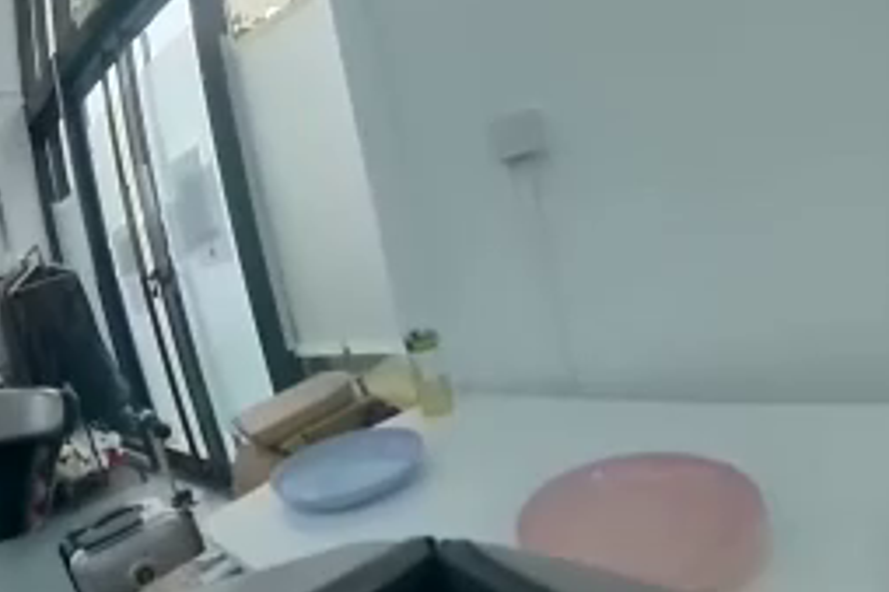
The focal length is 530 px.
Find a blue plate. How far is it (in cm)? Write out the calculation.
Pixel: (372, 478)
Opposite edges: (281, 494), (420, 447)
Size in the image = sqrt((420 - 281)^2 + (494 - 447)^2) = 147 px
Actual size: about 23.0 cm
Depth = focal length * actual size / size in the image = 530 * 23.0 / 147 = 82.9 cm
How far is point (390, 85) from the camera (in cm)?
109.3
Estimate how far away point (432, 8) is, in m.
0.996
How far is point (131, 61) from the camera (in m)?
2.306
